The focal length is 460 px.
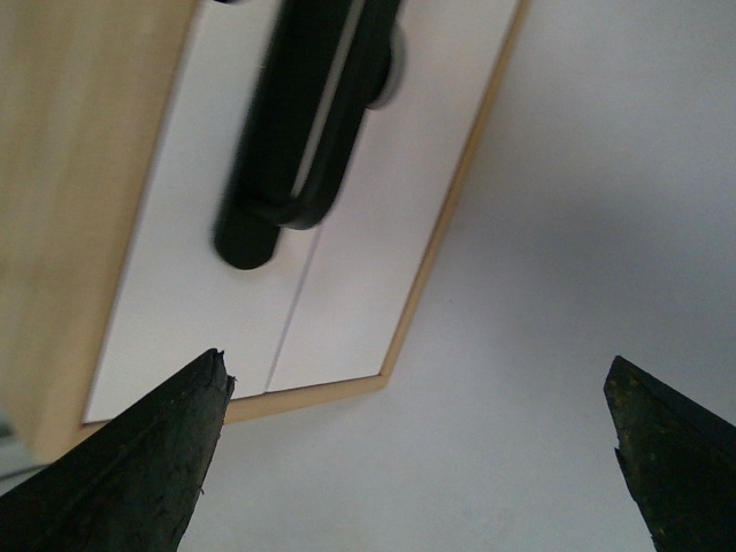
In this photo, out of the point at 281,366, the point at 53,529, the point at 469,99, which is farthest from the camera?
the point at 469,99

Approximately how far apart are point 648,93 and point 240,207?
223 mm

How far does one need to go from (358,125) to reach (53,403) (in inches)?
5.35

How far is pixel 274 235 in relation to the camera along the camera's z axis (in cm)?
18.1

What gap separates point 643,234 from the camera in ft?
0.786

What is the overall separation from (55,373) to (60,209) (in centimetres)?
5.5

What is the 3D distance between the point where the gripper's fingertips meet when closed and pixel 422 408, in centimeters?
21.5

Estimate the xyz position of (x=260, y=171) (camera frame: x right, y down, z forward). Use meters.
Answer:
(-0.038, -0.039, 0.162)

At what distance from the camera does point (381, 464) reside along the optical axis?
0.320 meters

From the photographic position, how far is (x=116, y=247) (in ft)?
0.466

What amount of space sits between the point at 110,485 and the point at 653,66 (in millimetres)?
297

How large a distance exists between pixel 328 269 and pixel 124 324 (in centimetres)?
9.7

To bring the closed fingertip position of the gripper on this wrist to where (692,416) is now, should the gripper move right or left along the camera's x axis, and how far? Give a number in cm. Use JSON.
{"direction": "right", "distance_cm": 4.5}

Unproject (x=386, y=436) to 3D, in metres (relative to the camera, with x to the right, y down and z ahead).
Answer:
(0.013, 0.107, 0.319)

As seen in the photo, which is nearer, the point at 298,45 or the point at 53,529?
the point at 53,529

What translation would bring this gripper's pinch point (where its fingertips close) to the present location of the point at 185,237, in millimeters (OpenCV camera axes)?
(-73, -34, 57)

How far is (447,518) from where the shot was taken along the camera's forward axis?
29.0 centimetres

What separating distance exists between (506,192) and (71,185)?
0.228 m

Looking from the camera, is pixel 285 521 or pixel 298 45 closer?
pixel 298 45

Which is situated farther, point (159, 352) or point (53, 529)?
point (159, 352)

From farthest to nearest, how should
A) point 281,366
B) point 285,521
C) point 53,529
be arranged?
point 285,521 → point 281,366 → point 53,529

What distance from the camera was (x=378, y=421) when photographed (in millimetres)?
324

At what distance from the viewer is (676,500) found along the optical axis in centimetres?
7.9

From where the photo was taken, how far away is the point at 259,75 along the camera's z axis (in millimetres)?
156

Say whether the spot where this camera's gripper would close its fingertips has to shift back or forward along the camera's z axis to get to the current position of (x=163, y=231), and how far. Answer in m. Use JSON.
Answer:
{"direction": "forward", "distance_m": 0.050}

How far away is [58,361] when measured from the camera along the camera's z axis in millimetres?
148

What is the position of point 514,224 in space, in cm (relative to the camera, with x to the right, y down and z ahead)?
(8.9, -3.5, 27.9)
